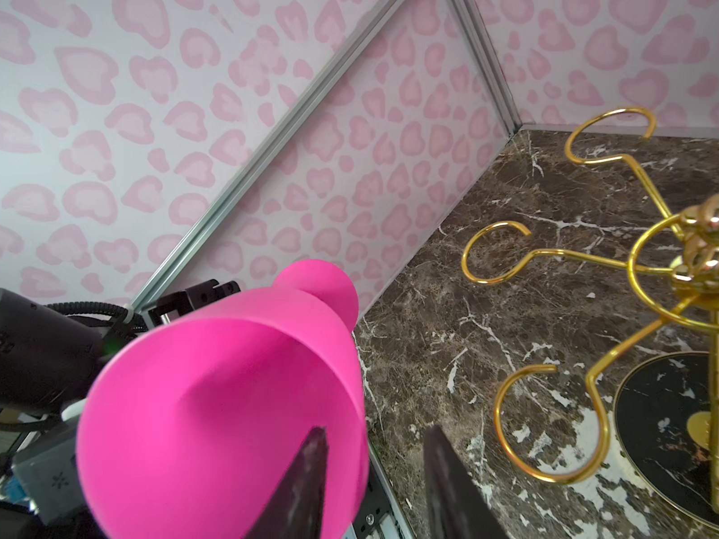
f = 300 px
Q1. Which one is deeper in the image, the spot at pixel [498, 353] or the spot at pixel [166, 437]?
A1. the spot at pixel [498, 353]

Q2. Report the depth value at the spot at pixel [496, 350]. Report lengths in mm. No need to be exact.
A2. 483 millimetres

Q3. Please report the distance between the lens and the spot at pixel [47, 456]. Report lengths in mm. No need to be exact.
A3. 117 millimetres

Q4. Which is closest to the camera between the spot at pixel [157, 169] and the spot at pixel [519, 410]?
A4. the spot at pixel [519, 410]

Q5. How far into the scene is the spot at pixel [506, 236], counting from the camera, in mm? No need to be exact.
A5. 585 millimetres

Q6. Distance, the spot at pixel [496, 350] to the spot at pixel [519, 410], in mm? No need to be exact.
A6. 92 millimetres

